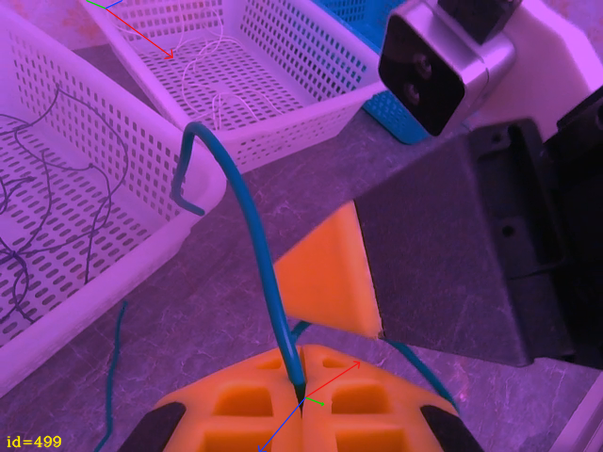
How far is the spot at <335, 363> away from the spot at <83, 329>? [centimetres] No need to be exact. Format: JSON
{"value_cm": 28}
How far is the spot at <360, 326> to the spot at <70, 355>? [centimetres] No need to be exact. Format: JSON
{"value_cm": 29}
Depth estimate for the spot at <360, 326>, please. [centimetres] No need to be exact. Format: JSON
{"value_cm": 9}
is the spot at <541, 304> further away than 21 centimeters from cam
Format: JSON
{"value": false}
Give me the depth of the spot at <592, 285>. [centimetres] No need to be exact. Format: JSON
{"value_cm": 9}
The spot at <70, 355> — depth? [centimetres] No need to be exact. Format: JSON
{"value_cm": 29}
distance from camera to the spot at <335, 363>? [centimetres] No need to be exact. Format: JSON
{"value_cm": 8}
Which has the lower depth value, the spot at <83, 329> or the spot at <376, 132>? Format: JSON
{"value": "spot at <83, 329>"}
